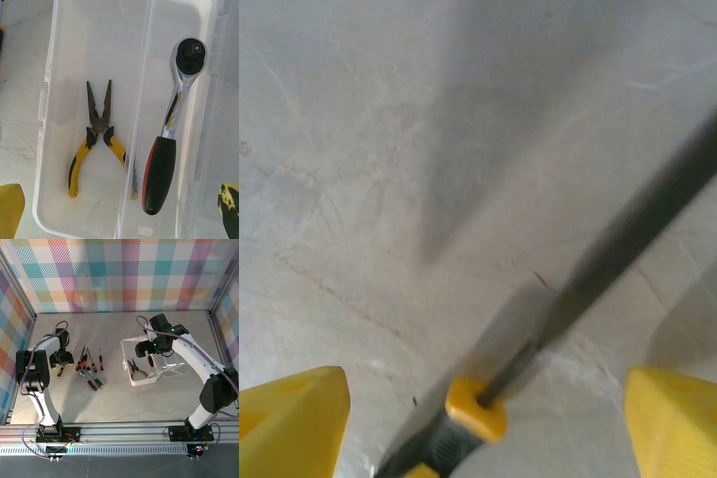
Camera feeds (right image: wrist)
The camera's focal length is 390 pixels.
- For alignment with the screwdriver at (x=608, y=254), what lateral step should the arm take (centimeters)?
= 2.7 to the right
- What vertical offset, in the gripper frame, lies between the screwdriver at (x=608, y=254) and the gripper's approach axis (centimeters)?
= 3.2 up
- By how much should the gripper move forward to bring its tips level with the screwdriver at (x=608, y=254) (centimeters)? Digits only.
= 0.8
